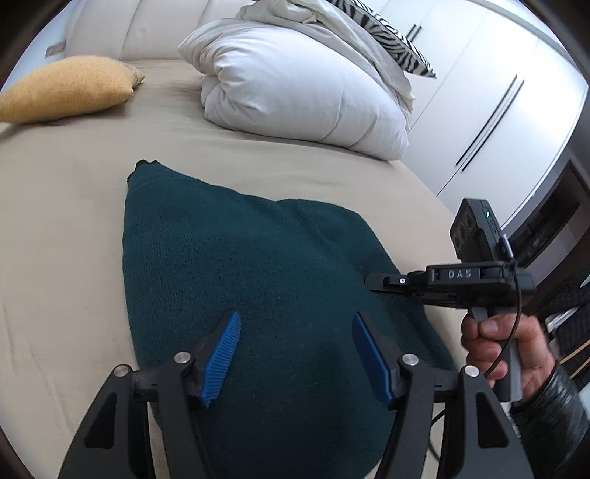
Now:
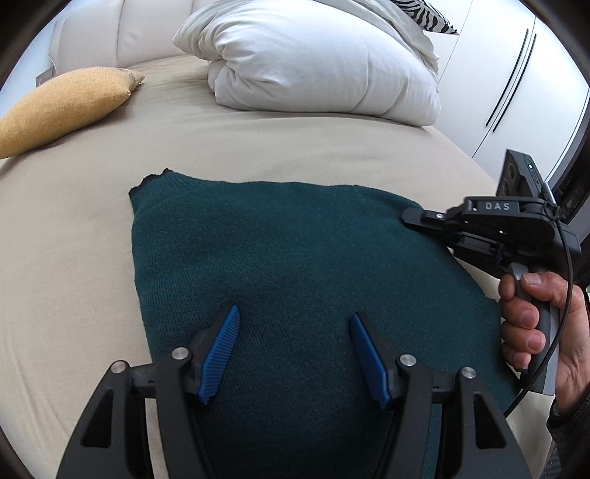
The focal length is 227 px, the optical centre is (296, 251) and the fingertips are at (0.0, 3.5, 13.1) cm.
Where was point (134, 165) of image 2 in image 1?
[130, 159]
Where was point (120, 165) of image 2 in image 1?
[118, 157]
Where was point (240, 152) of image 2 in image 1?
[217, 165]
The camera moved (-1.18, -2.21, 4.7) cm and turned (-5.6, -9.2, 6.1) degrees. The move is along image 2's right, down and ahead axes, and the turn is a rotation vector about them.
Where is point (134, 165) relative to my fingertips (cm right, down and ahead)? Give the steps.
Match in image 1: (130, 159)
Lens distortion: too large to triangulate
Estimated depth ≈ 19.1 cm
Right of the camera ≈ -18.0 cm
Down from the camera ≈ -9.7 cm
From the fingertips = (right, down, depth) - fingertips = (-18.0, -9.7, 19.1) - (0.0, 3.5, 13.1) = (-18.0, -13.2, 6.0) cm
Between the fingers? no
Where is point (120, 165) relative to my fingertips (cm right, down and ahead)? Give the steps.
Match in image 1: (118, 157)
Lens distortion: too large to triangulate
Estimated depth ≈ 18.7 cm
Right of the camera ≈ -20.2 cm
Down from the camera ≈ -9.9 cm
From the fingertips = (right, down, depth) - fingertips = (-20.2, -9.9, 18.7) - (0.0, 3.5, 13.1) = (-20.2, -13.4, 5.6) cm
Between the fingers? no
